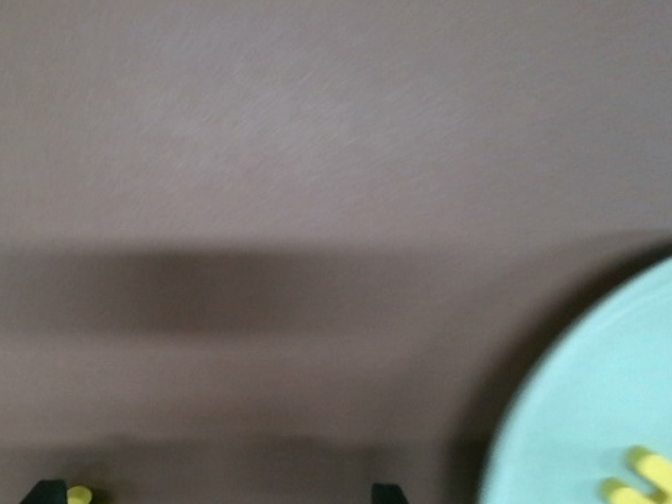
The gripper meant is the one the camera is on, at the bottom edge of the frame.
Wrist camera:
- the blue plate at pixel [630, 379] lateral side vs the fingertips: right
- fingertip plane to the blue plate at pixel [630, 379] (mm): 26
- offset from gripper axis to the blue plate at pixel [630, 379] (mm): right by 136; up by 29
